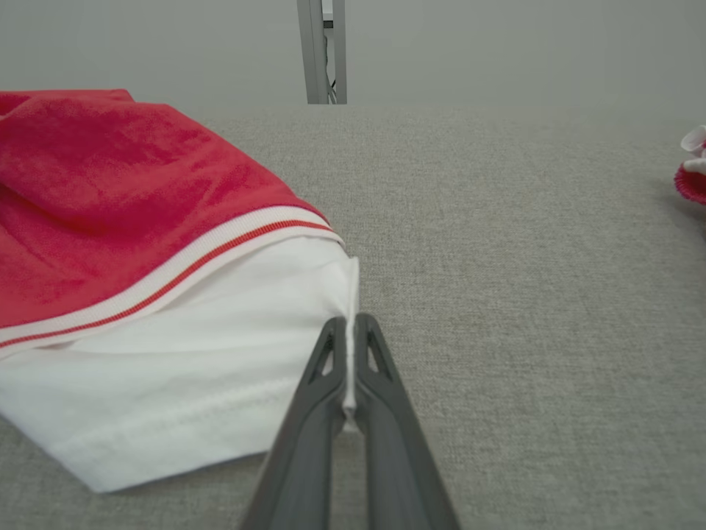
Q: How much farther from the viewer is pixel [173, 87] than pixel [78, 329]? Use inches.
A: 19.4in
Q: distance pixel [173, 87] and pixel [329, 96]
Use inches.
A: 10.3in
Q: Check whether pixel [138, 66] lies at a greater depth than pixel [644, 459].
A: yes
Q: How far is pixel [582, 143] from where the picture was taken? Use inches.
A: 10.6in
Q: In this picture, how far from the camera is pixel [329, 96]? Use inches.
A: 25.3in
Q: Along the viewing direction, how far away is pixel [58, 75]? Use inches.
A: 23.9in
